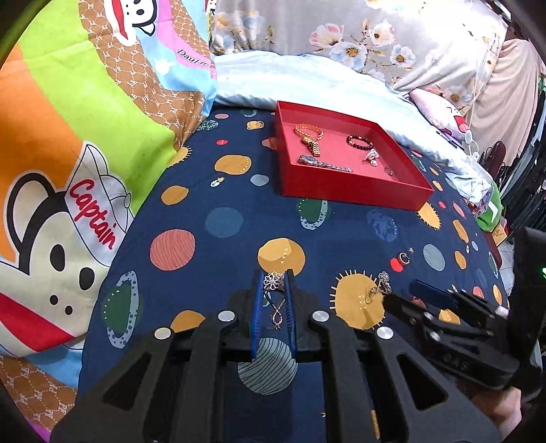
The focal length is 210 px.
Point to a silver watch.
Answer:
(322, 164)

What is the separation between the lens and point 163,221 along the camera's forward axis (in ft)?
0.679

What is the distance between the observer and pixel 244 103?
41.7 centimetres

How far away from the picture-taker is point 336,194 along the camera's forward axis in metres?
0.257

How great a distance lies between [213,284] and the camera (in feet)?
0.570

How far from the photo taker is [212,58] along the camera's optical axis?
1.929 feet

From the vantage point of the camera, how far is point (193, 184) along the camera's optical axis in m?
0.250

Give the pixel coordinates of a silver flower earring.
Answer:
(274,281)

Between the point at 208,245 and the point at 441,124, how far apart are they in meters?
1.244

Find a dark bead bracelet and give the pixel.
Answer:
(360,141)

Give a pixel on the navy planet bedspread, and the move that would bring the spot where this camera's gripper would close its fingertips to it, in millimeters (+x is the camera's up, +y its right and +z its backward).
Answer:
[218,191], offset (71, -66, -118)

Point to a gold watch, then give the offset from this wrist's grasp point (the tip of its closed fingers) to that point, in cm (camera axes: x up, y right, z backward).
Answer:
[308, 136], offset (19.4, 6.6, -23.8)

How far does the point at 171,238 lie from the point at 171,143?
0.561 feet

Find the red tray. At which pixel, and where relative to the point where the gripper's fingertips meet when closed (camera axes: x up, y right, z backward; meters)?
[355, 191], offset (0.073, 0.106, -0.123)

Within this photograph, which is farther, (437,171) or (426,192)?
(437,171)

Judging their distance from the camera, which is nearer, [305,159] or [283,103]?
[305,159]

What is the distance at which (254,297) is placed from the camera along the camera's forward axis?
0.093 metres

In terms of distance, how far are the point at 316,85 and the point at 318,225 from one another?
58.1 cm

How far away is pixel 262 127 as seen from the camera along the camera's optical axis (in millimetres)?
379

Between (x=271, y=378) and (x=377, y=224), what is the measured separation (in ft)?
0.734

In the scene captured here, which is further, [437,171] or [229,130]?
[437,171]

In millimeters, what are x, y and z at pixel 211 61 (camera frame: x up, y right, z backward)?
(507, -196, -502)

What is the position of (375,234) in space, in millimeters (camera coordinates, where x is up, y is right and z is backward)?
(-17, 131, -245)
